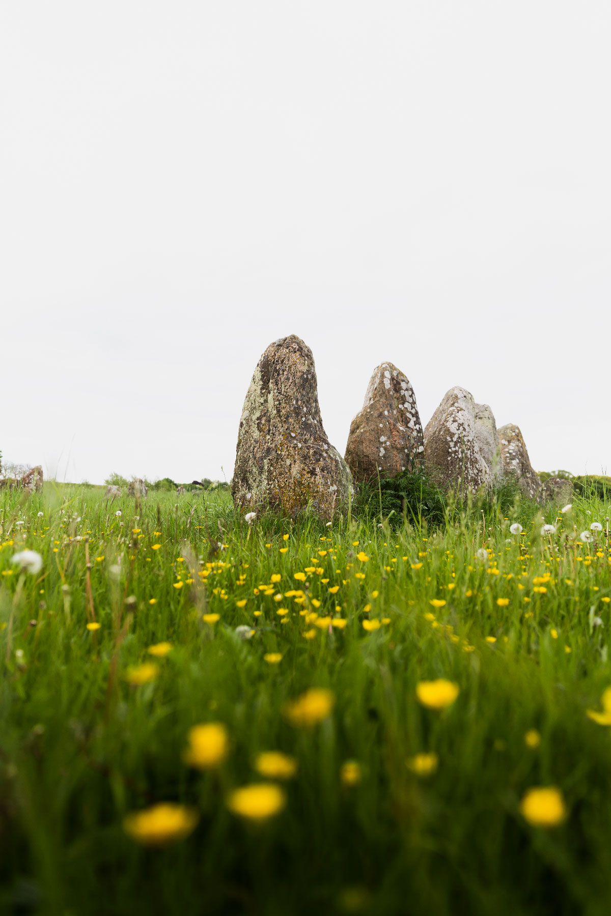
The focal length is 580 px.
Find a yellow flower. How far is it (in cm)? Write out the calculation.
Pixel: (160, 824)
Endpoints: (123, 829), (196, 819)
Apparent span = √((196 − 123)² + (829 − 819)²) = 74 px
Real span ≈ 2.4 cm
Depth = focal length × real span / apparent span = 580 × 2.4 / 74 = 18.8 cm
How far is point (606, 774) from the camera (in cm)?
23.9
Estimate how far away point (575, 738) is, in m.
0.25
